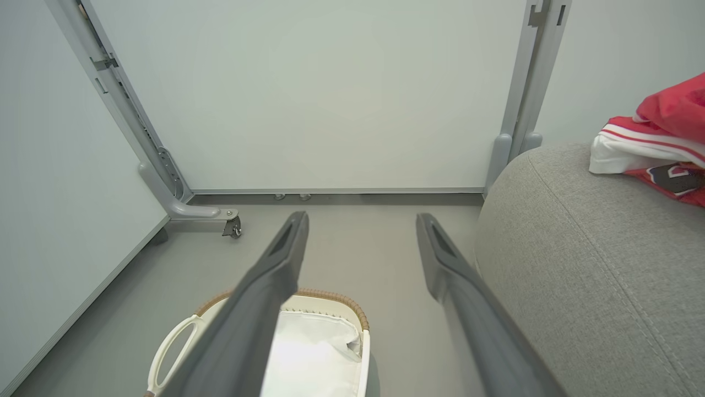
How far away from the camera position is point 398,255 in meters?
0.728

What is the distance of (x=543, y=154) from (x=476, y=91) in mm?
306

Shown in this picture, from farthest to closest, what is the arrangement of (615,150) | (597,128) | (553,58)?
(597,128)
(553,58)
(615,150)

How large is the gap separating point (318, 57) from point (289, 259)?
0.668 meters

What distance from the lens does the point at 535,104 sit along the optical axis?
2.032 feet

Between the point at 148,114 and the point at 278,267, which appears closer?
the point at 278,267

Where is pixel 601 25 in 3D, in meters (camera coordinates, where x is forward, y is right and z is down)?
(0.505, 0.499, -0.389)

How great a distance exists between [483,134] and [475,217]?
24.7 centimetres

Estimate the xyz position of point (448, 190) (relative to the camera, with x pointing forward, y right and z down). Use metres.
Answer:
(0.801, 0.281, -0.085)

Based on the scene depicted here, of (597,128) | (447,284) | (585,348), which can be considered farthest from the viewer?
(597,128)

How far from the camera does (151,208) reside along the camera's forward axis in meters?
0.775

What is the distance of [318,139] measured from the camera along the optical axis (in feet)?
2.478

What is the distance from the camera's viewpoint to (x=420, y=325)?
22.41 inches

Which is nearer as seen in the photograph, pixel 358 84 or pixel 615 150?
pixel 615 150

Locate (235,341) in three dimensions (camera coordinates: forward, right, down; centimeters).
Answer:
(6.2, -2.8, 2.8)

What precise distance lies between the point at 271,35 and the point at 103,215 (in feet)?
1.960

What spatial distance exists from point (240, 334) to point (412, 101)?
69.4 centimetres

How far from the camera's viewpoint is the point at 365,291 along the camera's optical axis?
65.1 centimetres

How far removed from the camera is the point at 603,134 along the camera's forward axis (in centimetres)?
29.7

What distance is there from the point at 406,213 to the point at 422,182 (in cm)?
11.5

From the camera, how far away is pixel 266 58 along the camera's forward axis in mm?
642

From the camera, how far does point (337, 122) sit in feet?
2.350

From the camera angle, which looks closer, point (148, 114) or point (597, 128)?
point (597, 128)
